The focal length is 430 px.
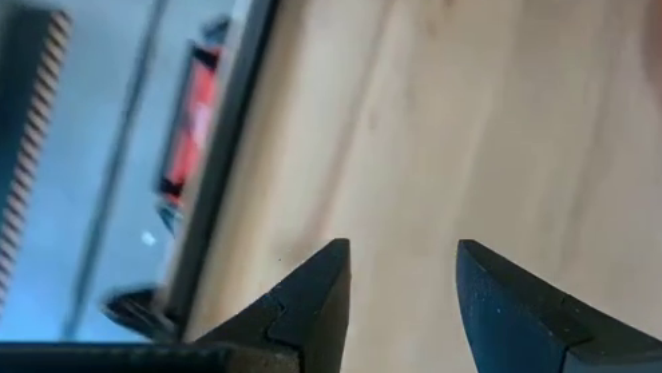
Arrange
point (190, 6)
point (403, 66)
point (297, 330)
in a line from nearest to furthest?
point (297, 330) < point (403, 66) < point (190, 6)

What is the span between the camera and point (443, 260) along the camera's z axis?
0.278 m

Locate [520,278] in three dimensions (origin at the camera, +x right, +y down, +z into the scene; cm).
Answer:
(3.6, 1.8, 7.9)

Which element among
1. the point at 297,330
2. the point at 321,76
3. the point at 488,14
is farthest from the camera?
the point at 321,76

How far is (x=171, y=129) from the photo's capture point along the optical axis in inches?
40.85

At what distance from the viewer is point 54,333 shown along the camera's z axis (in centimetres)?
194.9

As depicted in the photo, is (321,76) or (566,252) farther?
(321,76)

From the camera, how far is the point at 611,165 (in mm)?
235

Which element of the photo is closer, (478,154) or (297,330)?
(297,330)

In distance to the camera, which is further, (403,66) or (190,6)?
(190,6)

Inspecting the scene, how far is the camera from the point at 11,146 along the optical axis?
224.4 centimetres

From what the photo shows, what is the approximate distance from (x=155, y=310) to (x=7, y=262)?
2.281 m

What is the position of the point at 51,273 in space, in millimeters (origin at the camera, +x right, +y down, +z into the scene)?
(-1216, 380, 1994)

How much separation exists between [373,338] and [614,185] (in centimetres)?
18.1

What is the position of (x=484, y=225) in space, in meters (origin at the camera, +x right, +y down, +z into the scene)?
(0.097, 0.025, 0.267)

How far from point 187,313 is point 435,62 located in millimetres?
278

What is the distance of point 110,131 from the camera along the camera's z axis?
6.186 ft

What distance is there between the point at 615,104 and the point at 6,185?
2655 mm

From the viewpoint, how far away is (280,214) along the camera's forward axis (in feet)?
1.122

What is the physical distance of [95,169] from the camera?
191.1 cm

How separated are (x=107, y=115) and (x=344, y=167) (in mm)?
1870

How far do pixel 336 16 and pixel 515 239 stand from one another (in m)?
0.211

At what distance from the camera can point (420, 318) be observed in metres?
0.281
